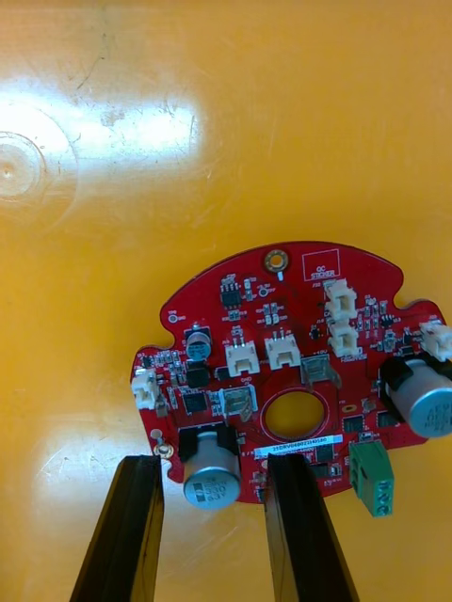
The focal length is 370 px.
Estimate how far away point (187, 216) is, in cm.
10.6
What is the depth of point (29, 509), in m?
0.12
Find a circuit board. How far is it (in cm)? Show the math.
Position in the image: (253, 329)
Edge pixels: (140, 350), (380, 386)
Span in pixels = sqrt((380 - 140)**2 + (386 - 350)**2) = 243 px
True span ~ 7.2 cm
Distance = focal length * true span / span in pixels = 370 * 7.2 / 243 = 11.0 cm
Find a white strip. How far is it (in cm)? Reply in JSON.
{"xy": [297, 446], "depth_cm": 11.7}
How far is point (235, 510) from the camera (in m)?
0.13
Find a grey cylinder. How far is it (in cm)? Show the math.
Position in the image: (212, 477)
Edge pixels: (185, 470), (239, 470)
Span in pixels = 239 - 185 = 54 px
True span ~ 1.5 cm
Distance = focal length * true span / span in pixels = 370 * 1.5 / 54 = 10.3 cm
